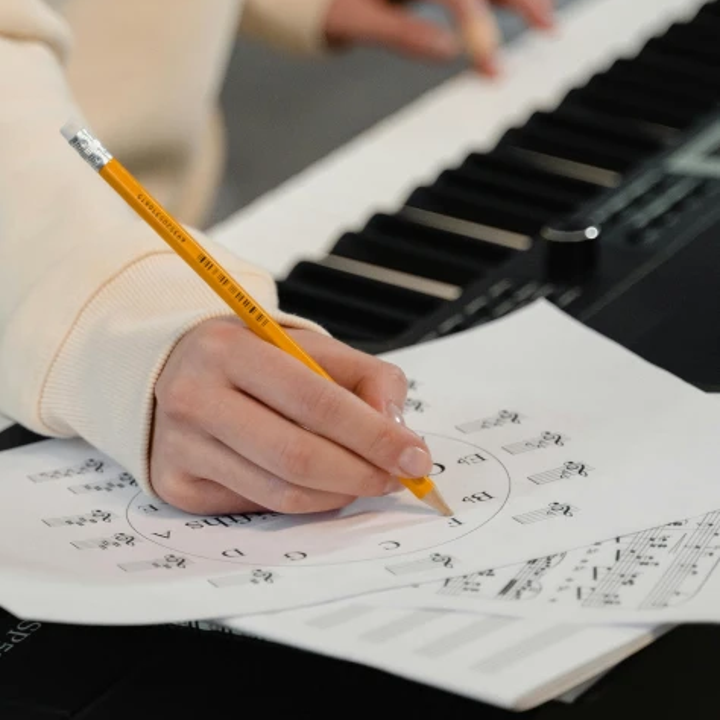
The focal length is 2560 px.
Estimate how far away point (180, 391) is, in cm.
84.8
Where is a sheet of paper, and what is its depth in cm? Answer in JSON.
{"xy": [454, 649], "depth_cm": 74.4}
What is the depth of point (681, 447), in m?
0.855
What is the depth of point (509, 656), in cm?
73.7
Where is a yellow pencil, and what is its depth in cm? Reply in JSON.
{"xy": [211, 272], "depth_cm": 84.7}
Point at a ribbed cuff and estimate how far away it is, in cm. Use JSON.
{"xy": [134, 351], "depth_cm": 87.3}
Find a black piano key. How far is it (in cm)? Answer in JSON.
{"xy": [420, 249], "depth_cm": 107.6}
